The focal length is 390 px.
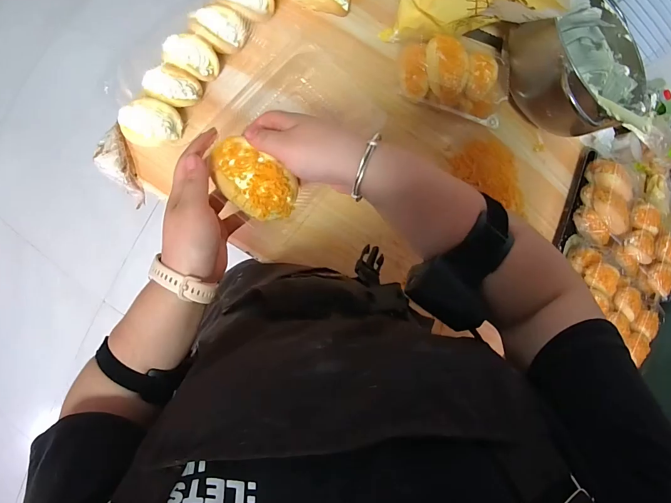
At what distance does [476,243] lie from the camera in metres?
0.282

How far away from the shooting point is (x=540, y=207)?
63.0cm

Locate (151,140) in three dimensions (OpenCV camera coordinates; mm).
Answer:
(-249, -150, 465)

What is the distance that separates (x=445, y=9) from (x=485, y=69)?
10.6cm

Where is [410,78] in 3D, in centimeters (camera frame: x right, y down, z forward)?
(11.6, -24.9, 51.5)

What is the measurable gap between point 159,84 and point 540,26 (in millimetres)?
560

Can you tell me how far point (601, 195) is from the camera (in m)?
0.581

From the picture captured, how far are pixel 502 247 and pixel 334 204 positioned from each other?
1.058 ft

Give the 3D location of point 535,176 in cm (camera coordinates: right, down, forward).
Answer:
(36.5, -12.6, 61.9)

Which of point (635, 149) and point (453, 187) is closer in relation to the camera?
point (453, 187)

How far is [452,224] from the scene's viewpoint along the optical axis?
290 millimetres

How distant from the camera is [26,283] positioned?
113.2cm

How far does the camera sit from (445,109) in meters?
0.563

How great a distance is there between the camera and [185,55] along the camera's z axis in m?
0.448

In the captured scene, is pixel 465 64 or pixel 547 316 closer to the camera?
pixel 547 316

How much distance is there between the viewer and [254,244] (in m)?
0.530

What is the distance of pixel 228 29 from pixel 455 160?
0.399 m

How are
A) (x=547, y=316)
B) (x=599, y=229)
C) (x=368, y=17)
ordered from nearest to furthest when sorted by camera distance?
(x=547, y=316)
(x=368, y=17)
(x=599, y=229)

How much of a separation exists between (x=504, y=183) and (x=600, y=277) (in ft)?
0.816

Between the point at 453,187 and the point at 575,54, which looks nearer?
the point at 453,187

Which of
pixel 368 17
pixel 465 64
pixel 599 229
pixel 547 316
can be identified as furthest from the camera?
pixel 599 229

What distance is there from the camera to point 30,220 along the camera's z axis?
1.081m

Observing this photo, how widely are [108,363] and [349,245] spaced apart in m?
0.356
